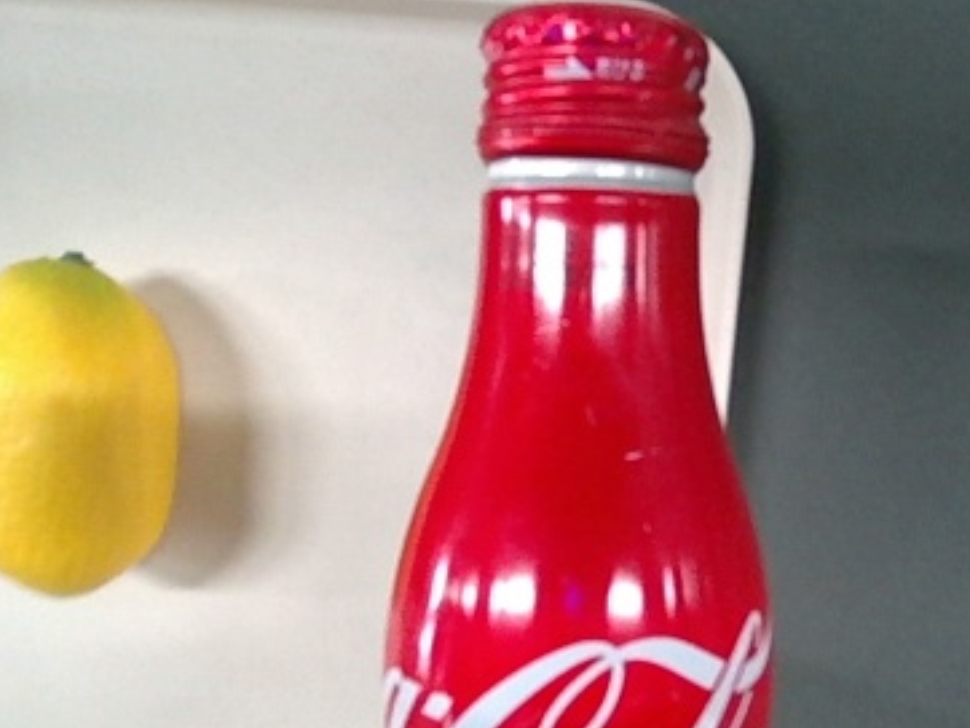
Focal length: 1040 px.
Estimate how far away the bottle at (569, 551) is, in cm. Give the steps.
Actual size: about 4.1 cm
Opposite edges: (405, 551), (756, 551)
Size in pixels = 756 - 405 = 351 px
Depth = focal length * actual size / size in pixels = 1040 * 4.1 / 351 = 12.1 cm
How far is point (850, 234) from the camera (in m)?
0.261
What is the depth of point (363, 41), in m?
0.262
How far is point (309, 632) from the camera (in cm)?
28.3
